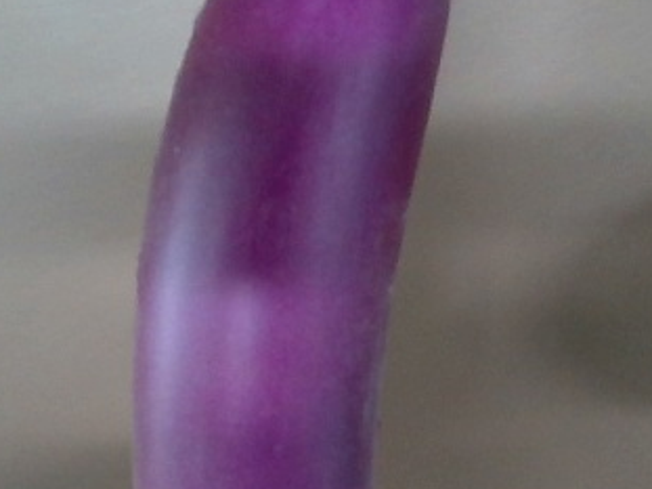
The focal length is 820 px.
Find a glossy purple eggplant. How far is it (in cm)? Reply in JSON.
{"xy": [309, 74], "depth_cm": 10.1}
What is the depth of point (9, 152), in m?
0.206
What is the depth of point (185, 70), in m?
0.111
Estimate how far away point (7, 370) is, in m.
0.225
